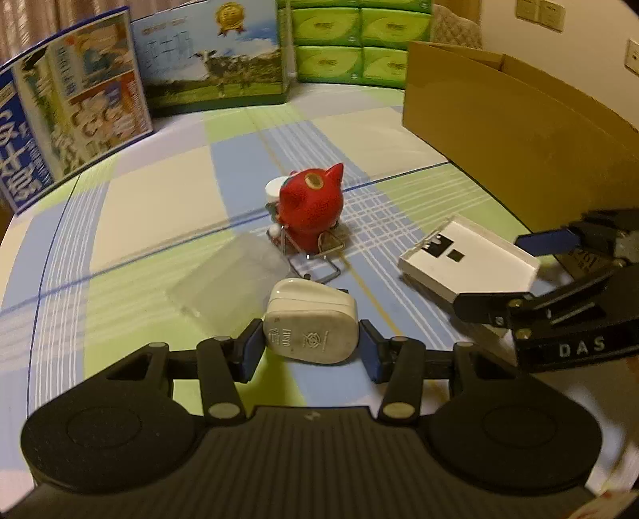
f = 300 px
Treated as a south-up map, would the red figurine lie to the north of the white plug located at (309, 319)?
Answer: No
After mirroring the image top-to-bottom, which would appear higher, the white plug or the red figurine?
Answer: The white plug
